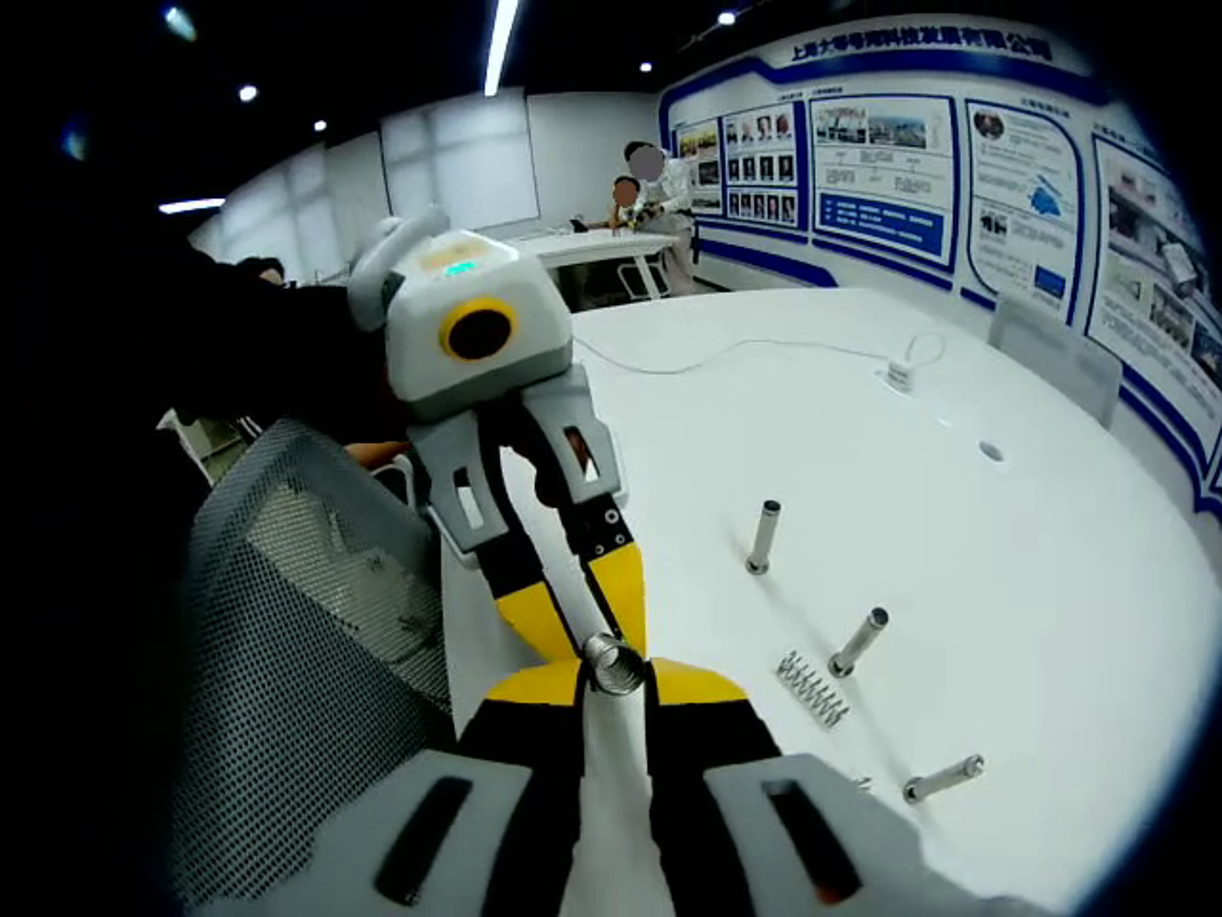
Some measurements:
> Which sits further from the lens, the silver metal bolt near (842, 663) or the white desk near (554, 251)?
the white desk
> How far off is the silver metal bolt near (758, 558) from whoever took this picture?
255 mm
